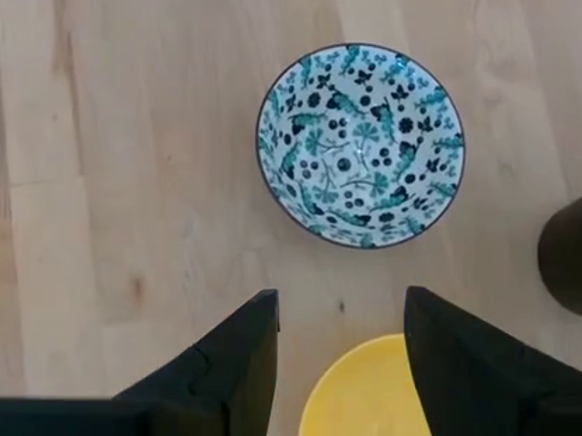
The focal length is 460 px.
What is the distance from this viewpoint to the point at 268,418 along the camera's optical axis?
88mm

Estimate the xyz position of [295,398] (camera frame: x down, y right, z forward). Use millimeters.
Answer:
(114, 3, 282)

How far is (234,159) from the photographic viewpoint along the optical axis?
1.002 feet

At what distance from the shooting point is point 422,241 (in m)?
0.305

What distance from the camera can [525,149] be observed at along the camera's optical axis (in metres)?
0.323

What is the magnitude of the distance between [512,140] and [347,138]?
123 mm

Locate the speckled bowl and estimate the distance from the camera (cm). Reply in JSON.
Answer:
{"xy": [361, 145], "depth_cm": 30.3}

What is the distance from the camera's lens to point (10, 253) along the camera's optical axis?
0.932ft

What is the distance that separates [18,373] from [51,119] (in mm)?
162

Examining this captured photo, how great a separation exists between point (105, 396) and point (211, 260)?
104mm

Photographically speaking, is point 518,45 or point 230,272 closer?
point 230,272

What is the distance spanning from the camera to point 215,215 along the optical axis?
29.8 cm

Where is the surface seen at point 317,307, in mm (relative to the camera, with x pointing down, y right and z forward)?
(58, 17, 293)

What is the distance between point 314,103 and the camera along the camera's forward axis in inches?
11.38

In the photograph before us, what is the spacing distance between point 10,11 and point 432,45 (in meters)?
0.295

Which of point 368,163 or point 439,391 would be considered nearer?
point 439,391

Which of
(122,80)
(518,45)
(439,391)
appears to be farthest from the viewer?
(518,45)

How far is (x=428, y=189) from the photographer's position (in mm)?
272
